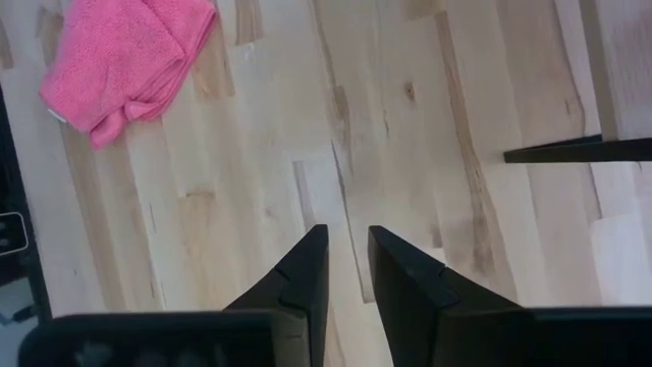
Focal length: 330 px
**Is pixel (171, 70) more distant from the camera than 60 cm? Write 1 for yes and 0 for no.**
0

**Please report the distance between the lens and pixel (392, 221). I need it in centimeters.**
32.8 cm

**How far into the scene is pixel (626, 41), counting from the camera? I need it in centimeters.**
16.0 cm

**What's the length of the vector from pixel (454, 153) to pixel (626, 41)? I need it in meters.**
0.164 m

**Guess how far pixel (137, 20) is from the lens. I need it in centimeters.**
33.2 cm

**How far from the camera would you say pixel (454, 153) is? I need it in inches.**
12.5 in

